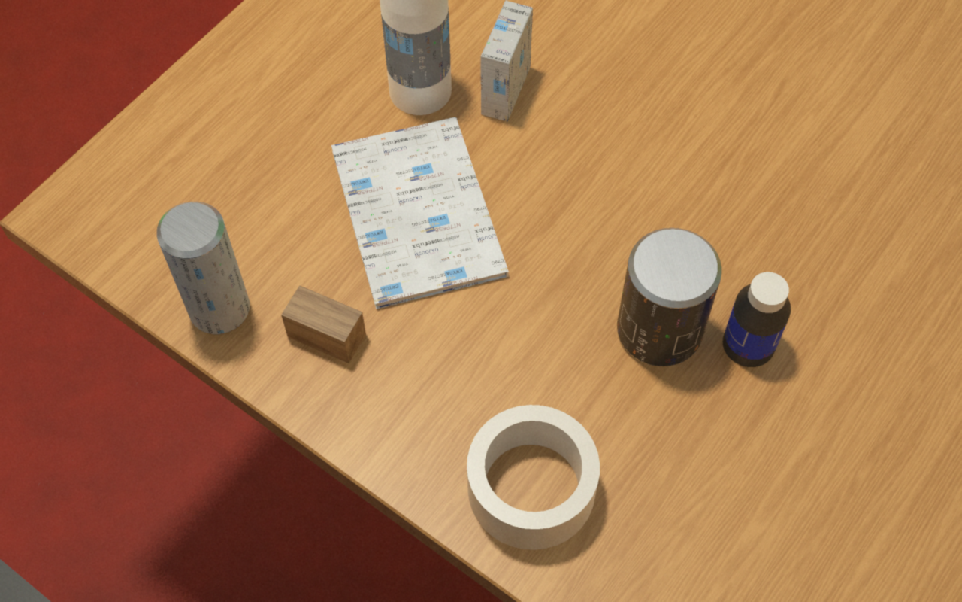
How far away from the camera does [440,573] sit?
5.689 feet

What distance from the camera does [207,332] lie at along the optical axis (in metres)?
1.12

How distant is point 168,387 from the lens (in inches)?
73.64

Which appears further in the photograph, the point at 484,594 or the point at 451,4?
the point at 484,594

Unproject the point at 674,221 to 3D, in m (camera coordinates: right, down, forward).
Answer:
(0.175, -0.072, 1.179)

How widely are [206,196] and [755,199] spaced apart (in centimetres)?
50.3

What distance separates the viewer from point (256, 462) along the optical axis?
1.81 meters

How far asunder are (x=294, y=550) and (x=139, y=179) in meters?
0.71

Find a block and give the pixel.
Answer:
(324,323)

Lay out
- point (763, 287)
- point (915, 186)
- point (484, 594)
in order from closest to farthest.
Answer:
point (763, 287) < point (915, 186) < point (484, 594)

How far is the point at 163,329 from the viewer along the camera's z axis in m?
1.13

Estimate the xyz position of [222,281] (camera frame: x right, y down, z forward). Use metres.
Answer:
(-0.210, -0.016, 1.056)

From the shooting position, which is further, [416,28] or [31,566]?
[31,566]

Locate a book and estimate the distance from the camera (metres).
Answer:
(418, 213), 1.173 metres

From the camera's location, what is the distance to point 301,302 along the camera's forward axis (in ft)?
3.59

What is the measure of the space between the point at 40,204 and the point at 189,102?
0.17 metres

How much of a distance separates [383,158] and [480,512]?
36.2 cm

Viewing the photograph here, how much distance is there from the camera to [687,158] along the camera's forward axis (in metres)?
1.21

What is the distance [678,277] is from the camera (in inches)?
40.28
